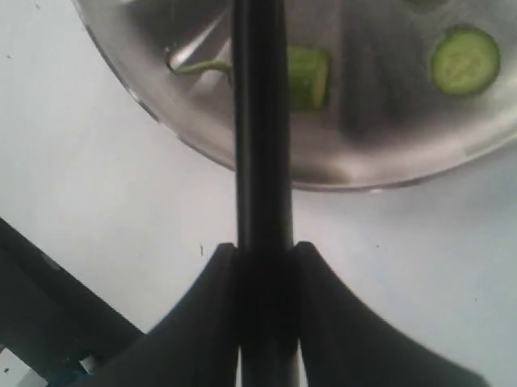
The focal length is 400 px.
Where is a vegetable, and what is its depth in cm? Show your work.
Location: (465, 60)
Edge pixels: (436, 47), (496, 77)
Apparent size = sqrt((496 - 436)^2 + (77 - 47)^2) = 67 px
Physical size ≈ 2.8 cm
Depth = focal length * physical size / apparent size = 400 * 2.8 / 67 = 16.7 cm
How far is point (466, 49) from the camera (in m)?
0.17
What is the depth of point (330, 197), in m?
0.21
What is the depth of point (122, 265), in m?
0.27
